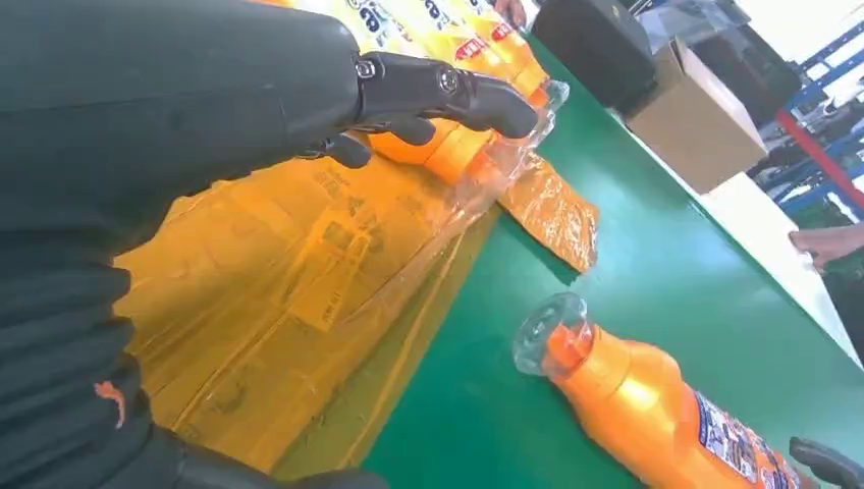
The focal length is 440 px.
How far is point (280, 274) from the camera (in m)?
0.235
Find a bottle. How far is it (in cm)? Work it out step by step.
Pixel: (685, 447)
Opposite edges: (619, 461), (686, 384)
Span in the image = sqrt((686 - 619)^2 + (461 - 384)^2) = 102 px
Actual span: about 6.5 cm
Depth = focal length * actual span / span in the image = 440 * 6.5 / 102 = 28.0 cm
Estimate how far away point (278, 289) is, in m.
0.229
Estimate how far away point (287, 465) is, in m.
0.191
